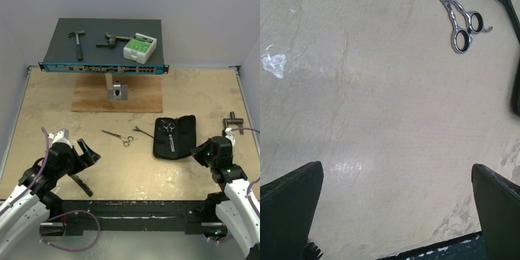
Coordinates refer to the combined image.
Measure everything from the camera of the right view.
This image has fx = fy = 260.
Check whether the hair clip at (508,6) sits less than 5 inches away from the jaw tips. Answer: No
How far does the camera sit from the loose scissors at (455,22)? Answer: I'd say 11.2 inches.
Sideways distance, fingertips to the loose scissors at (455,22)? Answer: Something like 2.3 inches right.
